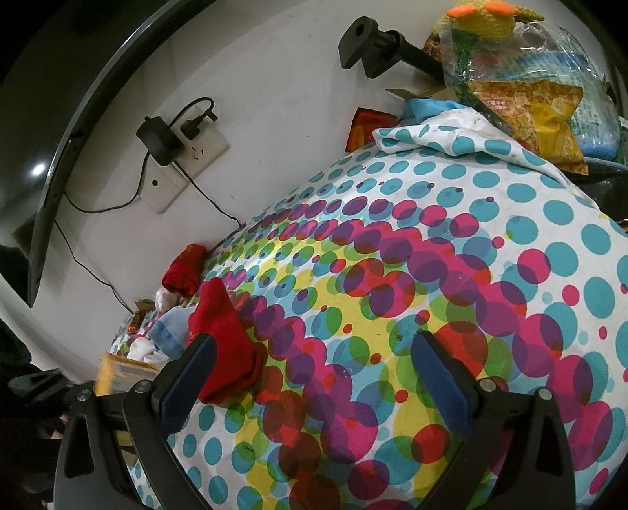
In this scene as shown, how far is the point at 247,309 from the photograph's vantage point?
9.07 inches

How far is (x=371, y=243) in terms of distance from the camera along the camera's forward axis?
186 millimetres

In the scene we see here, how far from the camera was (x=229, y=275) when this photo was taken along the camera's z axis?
302 millimetres

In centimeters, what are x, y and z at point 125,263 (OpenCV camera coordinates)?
(-38.8, -0.8, 39.2)

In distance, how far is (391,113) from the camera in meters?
0.300

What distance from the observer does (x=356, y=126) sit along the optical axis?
299 millimetres

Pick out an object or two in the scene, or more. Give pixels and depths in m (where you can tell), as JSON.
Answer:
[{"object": "dotted sheet", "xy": [431, 235], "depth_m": 0.154}, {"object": "red cloth", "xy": [223, 333], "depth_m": 0.166}, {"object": "black mount", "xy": [373, 43]}, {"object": "knitted toy", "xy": [487, 23]}]

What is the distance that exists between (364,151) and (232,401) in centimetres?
33.5

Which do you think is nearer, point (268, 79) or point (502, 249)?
point (502, 249)

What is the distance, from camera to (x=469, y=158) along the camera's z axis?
0.176 m

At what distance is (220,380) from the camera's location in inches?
5.86

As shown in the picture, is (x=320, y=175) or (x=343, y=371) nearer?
(x=343, y=371)

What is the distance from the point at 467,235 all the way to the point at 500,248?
0.026m

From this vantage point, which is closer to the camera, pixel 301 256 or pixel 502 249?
pixel 502 249

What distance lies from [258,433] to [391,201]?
0.214m

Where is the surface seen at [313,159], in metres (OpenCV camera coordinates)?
(0.002, -0.160, 0.337)

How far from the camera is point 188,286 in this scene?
32.9 cm

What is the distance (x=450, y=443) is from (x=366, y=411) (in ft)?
0.156
